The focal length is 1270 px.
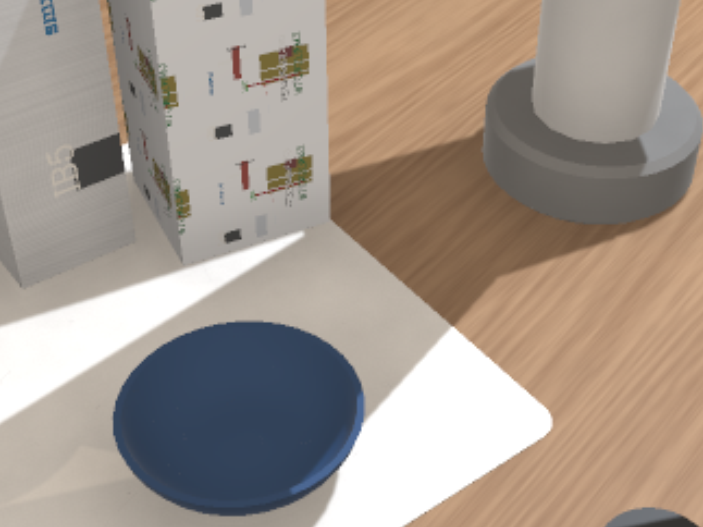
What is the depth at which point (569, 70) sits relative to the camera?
57.6cm

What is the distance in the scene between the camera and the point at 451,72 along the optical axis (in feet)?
2.30

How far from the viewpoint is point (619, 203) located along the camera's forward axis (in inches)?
23.19

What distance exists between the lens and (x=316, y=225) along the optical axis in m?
0.60

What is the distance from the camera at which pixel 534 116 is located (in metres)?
0.61
